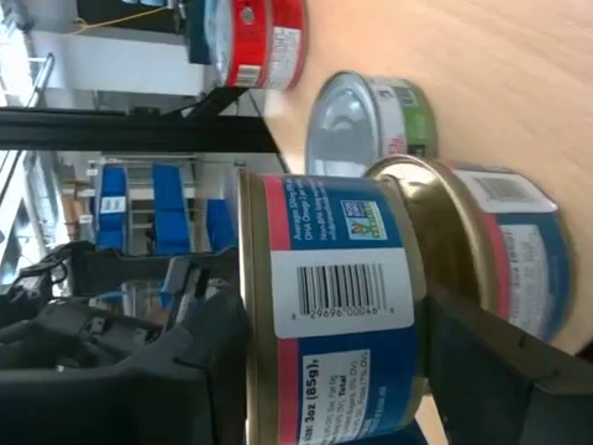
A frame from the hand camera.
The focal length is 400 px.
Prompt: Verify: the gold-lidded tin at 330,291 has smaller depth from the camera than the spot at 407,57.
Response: yes

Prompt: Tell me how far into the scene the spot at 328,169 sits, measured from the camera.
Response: 22.7 cm

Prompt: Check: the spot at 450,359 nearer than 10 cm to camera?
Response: yes

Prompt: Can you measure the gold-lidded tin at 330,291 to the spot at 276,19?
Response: 28.8 cm

